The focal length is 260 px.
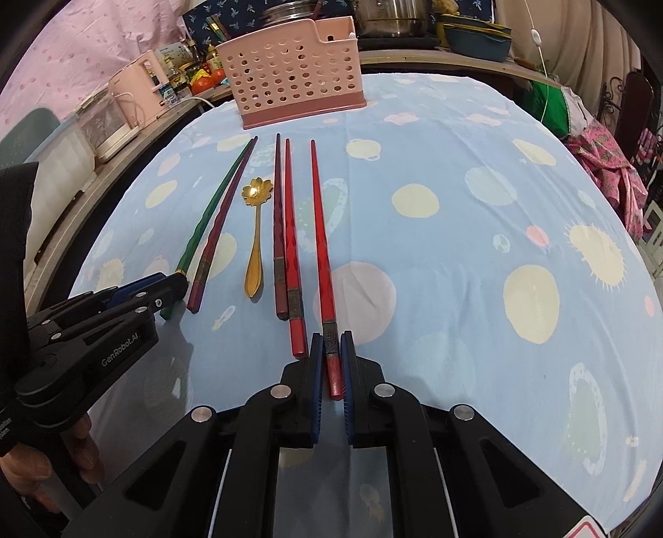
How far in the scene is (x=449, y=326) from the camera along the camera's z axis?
0.12 m

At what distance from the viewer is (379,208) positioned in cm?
17.3

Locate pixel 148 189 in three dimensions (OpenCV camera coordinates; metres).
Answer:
(-0.269, -0.130, 0.288)

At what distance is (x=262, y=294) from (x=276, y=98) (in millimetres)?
292

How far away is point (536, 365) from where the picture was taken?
0.316ft

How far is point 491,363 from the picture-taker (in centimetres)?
10.4

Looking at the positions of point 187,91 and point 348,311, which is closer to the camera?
point 348,311

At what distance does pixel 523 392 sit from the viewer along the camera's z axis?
0.09 m

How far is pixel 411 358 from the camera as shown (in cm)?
11.5

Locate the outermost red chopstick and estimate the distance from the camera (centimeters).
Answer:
[320,232], 16.9 centimeters

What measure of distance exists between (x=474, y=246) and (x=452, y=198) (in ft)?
0.15

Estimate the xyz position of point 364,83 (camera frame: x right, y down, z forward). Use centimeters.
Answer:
(5.7, -36.1, 37.3)

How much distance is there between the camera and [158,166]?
0.33 metres

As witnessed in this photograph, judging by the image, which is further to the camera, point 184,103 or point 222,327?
point 184,103

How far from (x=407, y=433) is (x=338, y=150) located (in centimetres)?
23.6

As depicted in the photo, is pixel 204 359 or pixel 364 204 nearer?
pixel 204 359

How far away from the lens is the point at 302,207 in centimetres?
18.8

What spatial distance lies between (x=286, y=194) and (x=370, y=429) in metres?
0.18
